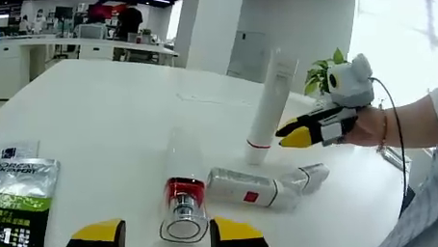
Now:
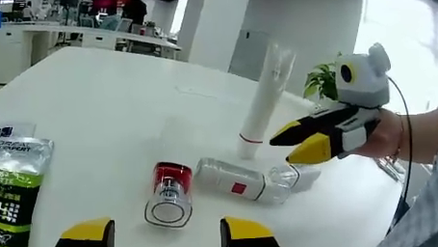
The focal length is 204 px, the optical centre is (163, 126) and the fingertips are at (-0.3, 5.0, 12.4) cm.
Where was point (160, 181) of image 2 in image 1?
[173, 197]
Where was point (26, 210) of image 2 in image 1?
[37, 236]
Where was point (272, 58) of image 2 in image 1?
[276, 63]
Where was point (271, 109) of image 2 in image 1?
[279, 114]
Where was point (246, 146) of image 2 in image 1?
[255, 152]
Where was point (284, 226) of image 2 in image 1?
[297, 230]
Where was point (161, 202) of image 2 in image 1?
[176, 220]
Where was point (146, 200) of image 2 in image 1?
[161, 217]
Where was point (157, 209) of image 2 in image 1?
[172, 227]
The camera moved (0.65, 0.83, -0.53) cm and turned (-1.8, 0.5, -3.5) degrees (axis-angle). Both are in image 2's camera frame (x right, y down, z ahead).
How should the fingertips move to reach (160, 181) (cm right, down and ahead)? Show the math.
Same point in image 1: (173, 197)
Lens distortion: too large to triangulate
Estimated depth ≈ 17.8 cm
Right of the camera = (x − centre x) × depth ÷ focal length = (160 − 163) × 17.8 ÷ 204 = -0.3 cm
Down from the camera = (y − centre y) × depth ÷ focal length = (181 − 126) × 17.8 ÷ 204 = 4.8 cm
From the fingertips = (right, down, depth) − fingertips = (-0.3, 4.8, 17.8) − (-0.3, 5.0, 12.4) = (0.0, -0.2, 5.4) cm
Between the fingers? no
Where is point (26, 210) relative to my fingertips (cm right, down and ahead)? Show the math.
Same point in image 1: (37, 236)
Lens distortion: too large to triangulate
Estimated depth ≈ 13.7 cm
Right of the camera ≈ -12.0 cm
Down from the camera ≈ 7.3 cm
From the fingertips = (right, down, depth) − fingertips = (-12.0, 7.3, 13.7) − (-0.3, 5.0, 12.4) = (-11.7, 2.3, 1.3) cm
Between the fingers? no
